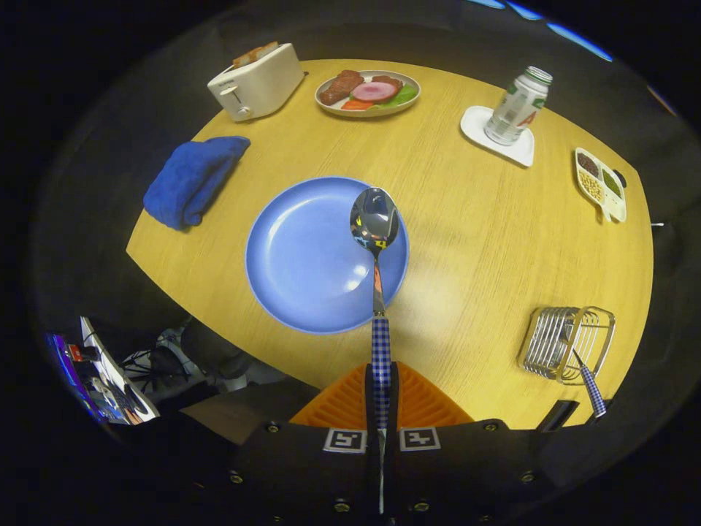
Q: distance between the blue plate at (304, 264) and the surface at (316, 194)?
They're about 11 cm apart.
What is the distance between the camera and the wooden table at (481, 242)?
I'd estimate 28 cm.
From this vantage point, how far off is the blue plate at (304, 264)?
Depth: 30 cm.
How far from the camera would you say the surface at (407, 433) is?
That's 6 cm.
